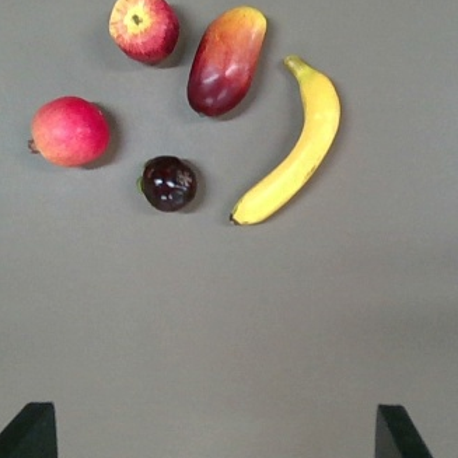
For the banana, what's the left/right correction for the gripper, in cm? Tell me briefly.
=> Something like 5 centimetres right.
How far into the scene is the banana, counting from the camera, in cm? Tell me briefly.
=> Looks like 57 centimetres.
